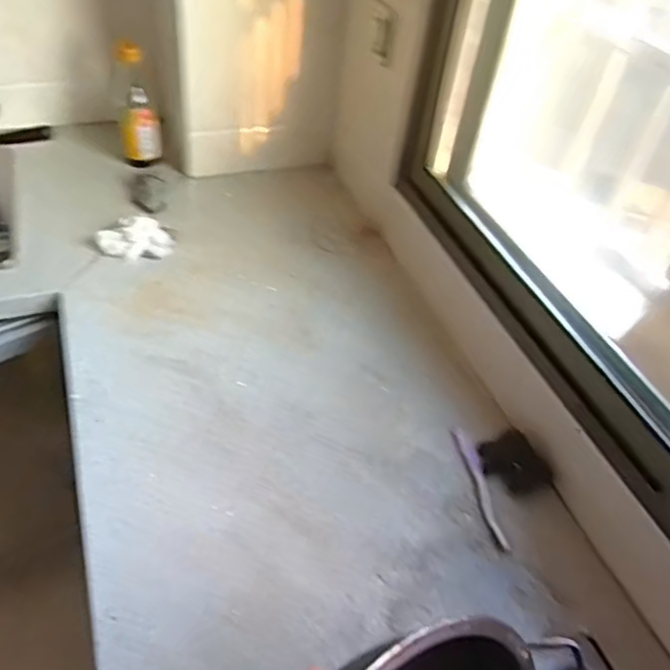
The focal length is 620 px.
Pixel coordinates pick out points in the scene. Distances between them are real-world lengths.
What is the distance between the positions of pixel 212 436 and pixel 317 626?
289 mm

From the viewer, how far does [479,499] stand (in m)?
0.800

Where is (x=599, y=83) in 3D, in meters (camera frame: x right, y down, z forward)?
(0.414, -0.394, 0.974)

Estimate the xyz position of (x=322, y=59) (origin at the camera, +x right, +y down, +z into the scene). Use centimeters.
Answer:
(-2.5, -52.6, 118.6)

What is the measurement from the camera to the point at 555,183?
3.499ft

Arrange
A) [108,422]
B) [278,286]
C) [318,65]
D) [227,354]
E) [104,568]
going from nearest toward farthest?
[104,568] < [108,422] < [227,354] < [278,286] < [318,65]

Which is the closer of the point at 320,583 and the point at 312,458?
the point at 320,583

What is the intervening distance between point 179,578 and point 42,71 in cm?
118.5

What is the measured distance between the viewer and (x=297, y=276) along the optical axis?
1.102 metres

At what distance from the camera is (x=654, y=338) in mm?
770

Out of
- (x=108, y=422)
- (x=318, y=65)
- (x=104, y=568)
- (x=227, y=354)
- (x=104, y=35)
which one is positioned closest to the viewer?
(x=104, y=568)

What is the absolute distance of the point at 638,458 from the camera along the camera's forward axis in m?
0.689

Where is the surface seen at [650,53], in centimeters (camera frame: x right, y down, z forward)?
(45.5, -40.5, 89.7)

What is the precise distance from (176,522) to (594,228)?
77.1 cm

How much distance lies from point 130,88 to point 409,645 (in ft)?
3.747

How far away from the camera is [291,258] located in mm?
1142

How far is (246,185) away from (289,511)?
2.491 ft

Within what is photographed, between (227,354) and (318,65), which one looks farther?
(318,65)

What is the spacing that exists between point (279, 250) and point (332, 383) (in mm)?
326

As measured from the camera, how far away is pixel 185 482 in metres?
0.788

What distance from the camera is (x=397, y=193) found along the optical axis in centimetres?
110.3

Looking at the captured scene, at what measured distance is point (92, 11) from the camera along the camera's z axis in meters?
1.328

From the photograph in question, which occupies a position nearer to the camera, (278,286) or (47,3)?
(278,286)
